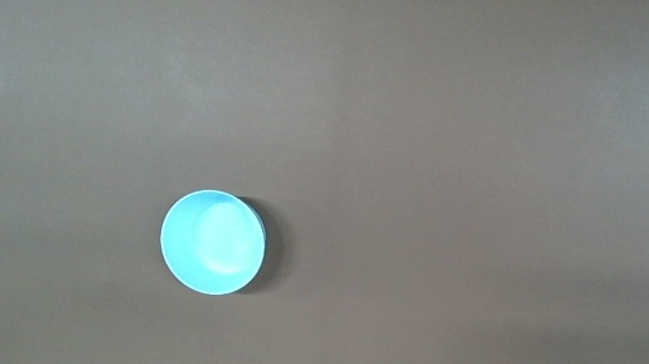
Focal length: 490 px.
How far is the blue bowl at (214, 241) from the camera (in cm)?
55.6
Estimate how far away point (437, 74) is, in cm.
54.0
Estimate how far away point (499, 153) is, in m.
0.547
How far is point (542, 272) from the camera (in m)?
0.563
